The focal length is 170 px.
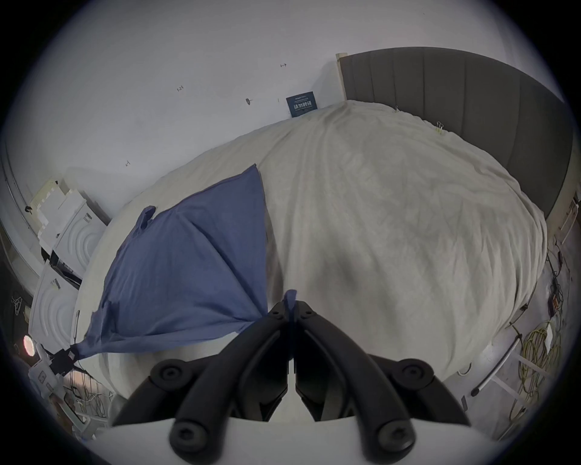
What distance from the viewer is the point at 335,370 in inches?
1.97

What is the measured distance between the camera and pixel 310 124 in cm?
58.2

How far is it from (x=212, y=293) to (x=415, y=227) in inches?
12.65

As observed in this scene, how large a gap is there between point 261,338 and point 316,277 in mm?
156

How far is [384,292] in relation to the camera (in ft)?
0.587

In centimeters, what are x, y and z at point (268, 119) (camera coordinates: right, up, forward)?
(-13.8, 71.1, 92.0)

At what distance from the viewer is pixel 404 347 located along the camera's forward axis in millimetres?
133

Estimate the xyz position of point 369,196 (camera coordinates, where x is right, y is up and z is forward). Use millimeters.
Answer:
(139, 64, 276)

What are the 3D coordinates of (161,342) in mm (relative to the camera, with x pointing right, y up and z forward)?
(-216, -184, 196)

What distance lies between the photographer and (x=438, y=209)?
0.212 m

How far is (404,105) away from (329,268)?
2.134 feet

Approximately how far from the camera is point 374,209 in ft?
0.840

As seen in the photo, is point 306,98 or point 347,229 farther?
point 306,98

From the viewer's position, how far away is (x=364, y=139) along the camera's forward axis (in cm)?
39.3

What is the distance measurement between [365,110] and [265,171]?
52.5 centimetres

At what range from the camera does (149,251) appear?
1.179 ft

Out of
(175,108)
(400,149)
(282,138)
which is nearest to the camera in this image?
(400,149)

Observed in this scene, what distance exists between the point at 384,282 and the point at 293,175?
29.2 centimetres

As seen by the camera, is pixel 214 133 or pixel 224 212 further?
pixel 214 133

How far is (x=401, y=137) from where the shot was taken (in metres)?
0.352

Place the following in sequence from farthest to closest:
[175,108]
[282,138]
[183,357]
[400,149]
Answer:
[175,108], [282,138], [400,149], [183,357]

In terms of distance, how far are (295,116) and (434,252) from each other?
1.091 m
